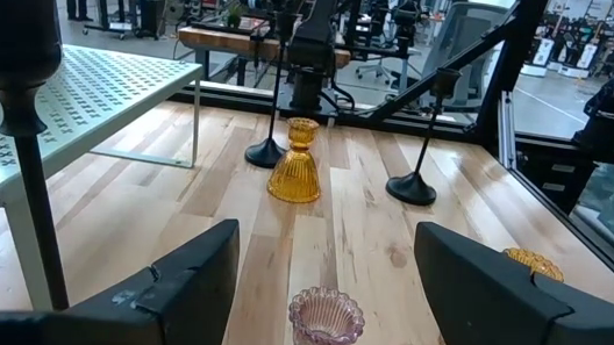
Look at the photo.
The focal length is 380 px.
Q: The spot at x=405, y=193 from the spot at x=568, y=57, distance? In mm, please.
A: About 4172 mm
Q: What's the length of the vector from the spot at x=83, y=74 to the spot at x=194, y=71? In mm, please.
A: About 120 mm
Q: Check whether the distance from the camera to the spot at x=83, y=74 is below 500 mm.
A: Yep
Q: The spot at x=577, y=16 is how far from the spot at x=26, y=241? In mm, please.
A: About 4612 mm
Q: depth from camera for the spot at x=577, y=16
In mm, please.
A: About 3616 mm
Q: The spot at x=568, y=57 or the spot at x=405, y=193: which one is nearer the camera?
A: The spot at x=405, y=193
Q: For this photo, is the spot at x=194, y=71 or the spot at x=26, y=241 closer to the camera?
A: The spot at x=26, y=241
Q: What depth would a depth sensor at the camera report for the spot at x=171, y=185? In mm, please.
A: About 475 mm
